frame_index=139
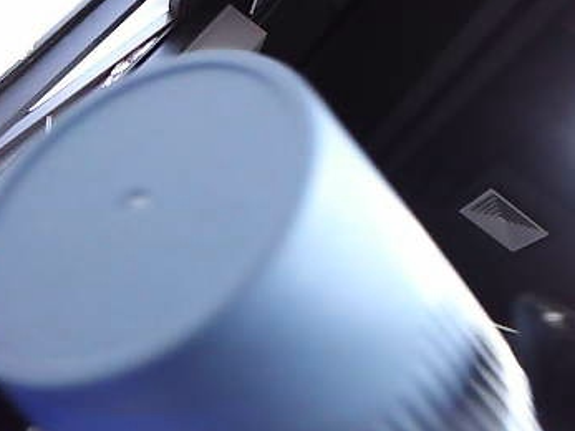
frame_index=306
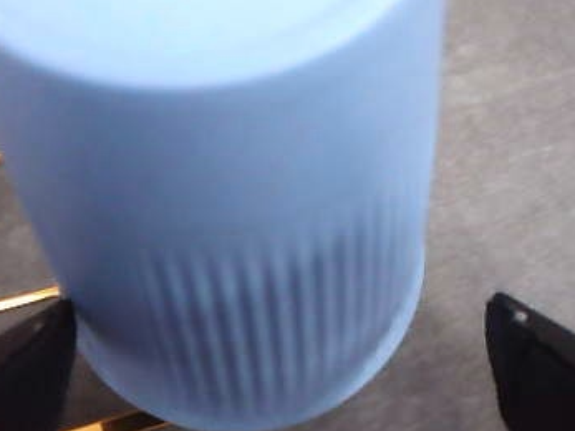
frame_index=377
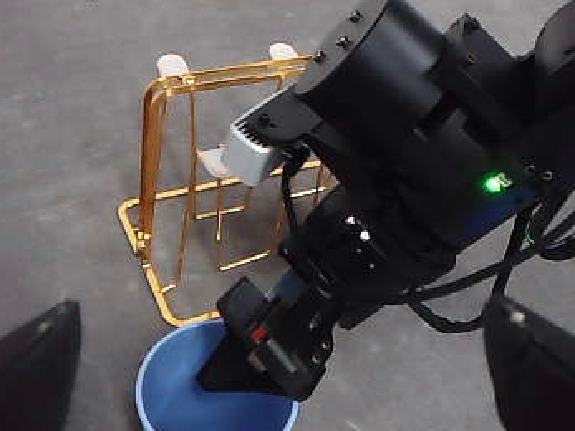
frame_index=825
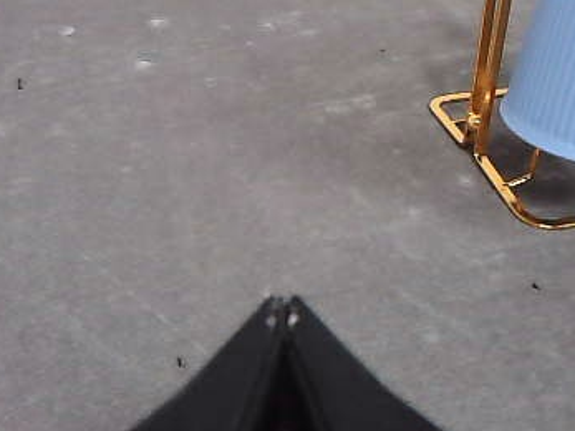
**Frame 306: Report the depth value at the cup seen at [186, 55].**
0.073 m

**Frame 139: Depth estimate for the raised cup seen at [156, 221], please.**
0.088 m

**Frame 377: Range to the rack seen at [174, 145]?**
0.671 m

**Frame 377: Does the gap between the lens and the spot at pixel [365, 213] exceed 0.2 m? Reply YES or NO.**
YES

